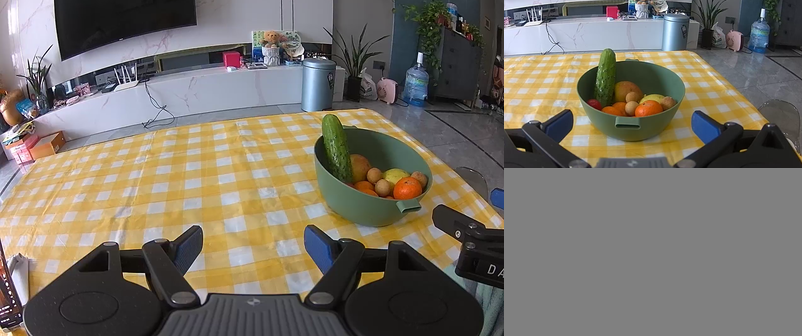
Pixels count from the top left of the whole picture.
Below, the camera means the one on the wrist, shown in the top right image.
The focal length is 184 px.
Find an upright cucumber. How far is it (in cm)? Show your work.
Location: (605, 82)
Edges: (595, 77), (615, 79)
Span in the image = sqrt((615 - 595)**2 + (79 - 77)**2) = 20 px
Real span ~ 3.7 cm
Distance = focal length * real span / span in the image = 184 * 3.7 / 20 = 34.0 cm
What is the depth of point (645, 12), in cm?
189.2
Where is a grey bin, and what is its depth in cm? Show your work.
Location: (675, 31)
Edges: (663, 31), (688, 33)
Span in the image = sqrt((688 - 663)**2 + (33 - 31)**2) = 25 px
Real span ~ 23.6 cm
Distance = focal length * real span / span in the image = 184 * 23.6 / 25 = 173.7 cm
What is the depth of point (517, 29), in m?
1.638
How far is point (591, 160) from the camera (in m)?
0.259
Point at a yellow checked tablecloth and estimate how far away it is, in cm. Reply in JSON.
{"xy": [525, 79], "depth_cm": 48.4}
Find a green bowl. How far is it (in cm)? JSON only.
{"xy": [660, 131], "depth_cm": 29.6}
